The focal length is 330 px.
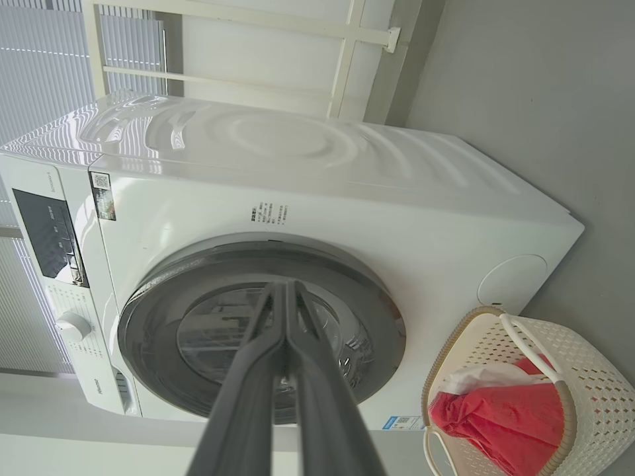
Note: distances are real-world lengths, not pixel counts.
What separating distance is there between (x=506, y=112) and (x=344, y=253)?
0.50m

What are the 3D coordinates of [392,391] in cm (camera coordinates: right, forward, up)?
(14.8, 67.8, -30.8)

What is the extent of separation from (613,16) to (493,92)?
0.858ft

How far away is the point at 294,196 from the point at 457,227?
22.5 centimetres

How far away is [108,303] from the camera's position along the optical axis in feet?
1.58

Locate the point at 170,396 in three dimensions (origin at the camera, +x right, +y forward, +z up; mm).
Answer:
(-272, 572, -296)

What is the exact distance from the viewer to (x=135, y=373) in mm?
506

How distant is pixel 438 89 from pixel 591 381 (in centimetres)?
82.0

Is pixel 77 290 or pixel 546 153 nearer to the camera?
pixel 77 290

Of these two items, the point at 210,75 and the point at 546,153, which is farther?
the point at 210,75

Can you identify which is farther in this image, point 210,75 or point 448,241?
point 210,75

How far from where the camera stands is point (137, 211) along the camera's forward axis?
0.40 meters

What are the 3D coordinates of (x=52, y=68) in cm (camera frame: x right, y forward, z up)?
(-102.0, 110.3, 66.1)

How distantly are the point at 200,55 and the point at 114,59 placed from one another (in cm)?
32.5

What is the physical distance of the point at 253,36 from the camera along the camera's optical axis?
109.2 centimetres

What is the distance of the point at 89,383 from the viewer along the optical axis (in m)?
0.61

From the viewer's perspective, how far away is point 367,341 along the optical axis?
0.54 metres

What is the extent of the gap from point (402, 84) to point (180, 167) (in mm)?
892

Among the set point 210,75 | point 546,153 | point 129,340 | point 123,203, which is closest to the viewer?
point 123,203

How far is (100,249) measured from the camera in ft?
1.39

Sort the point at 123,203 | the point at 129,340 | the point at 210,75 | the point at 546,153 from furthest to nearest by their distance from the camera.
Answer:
the point at 210,75, the point at 546,153, the point at 129,340, the point at 123,203

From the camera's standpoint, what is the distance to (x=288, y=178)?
0.43 m

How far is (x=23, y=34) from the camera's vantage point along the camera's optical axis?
102.7 cm
